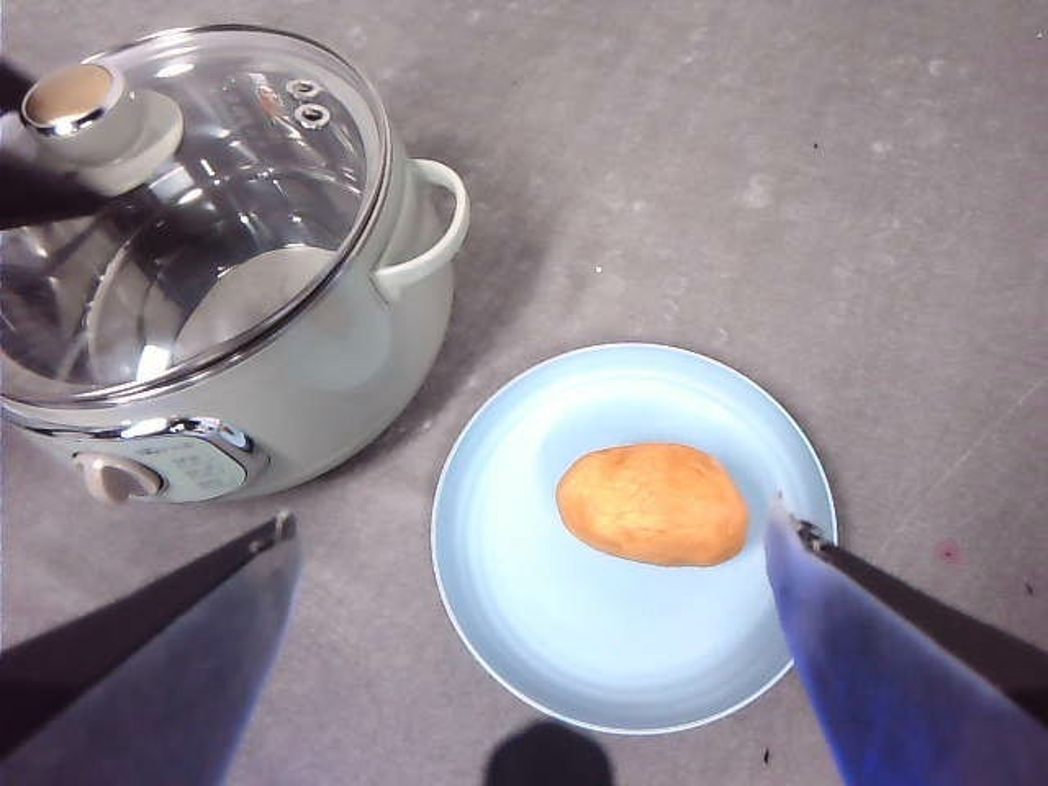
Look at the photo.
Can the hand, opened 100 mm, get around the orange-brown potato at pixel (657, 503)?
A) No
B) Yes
B) Yes
